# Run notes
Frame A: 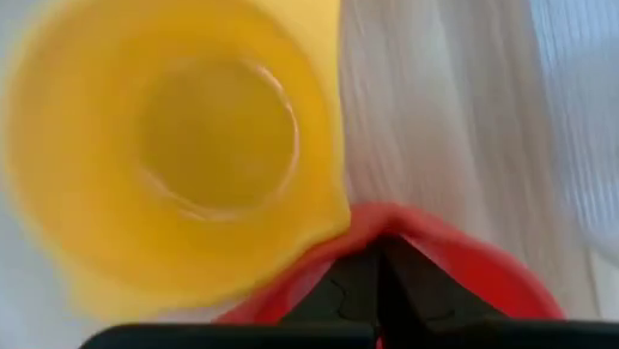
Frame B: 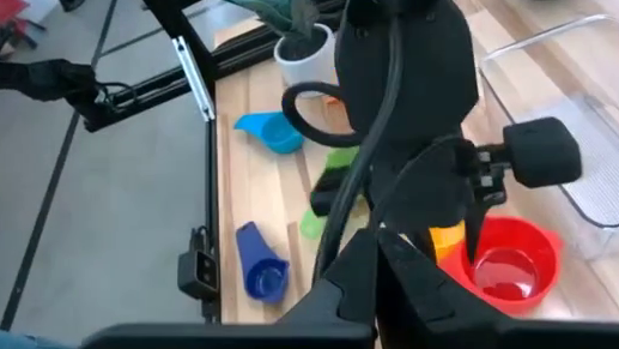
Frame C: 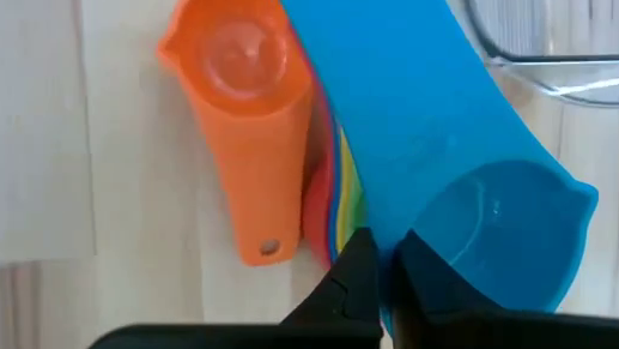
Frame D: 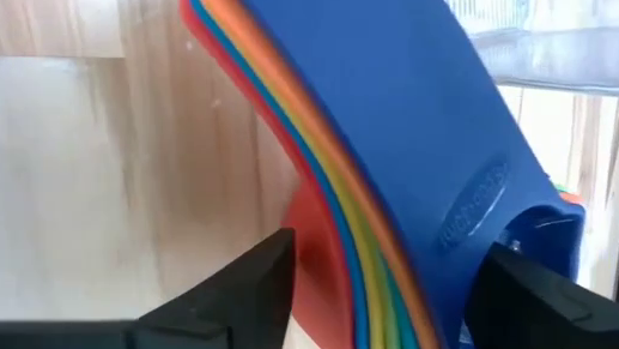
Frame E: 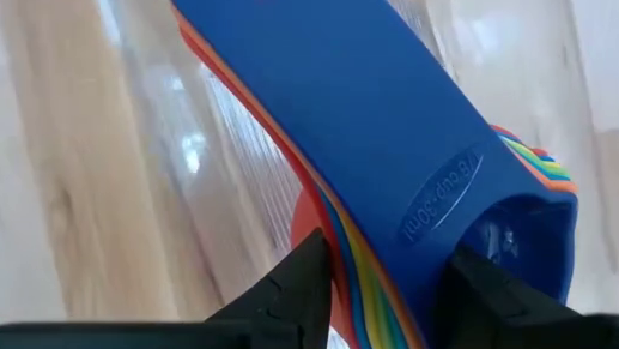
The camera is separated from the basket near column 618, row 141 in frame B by 417 millimetres.
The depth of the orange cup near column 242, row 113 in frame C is 170 millimetres.
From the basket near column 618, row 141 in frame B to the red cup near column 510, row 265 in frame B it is 201 millimetres.
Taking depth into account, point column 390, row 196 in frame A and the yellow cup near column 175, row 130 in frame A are 77 millimetres apart.
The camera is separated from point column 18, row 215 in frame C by 166 millimetres.
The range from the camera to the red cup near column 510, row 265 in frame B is 376 millimetres.
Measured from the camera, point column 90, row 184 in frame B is 2243 millimetres away.
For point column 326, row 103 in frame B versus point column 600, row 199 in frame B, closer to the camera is point column 600, row 199 in frame B.
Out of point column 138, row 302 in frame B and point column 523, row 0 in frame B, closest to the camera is point column 523, row 0 in frame B.
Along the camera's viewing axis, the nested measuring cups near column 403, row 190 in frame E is 80 millimetres out.
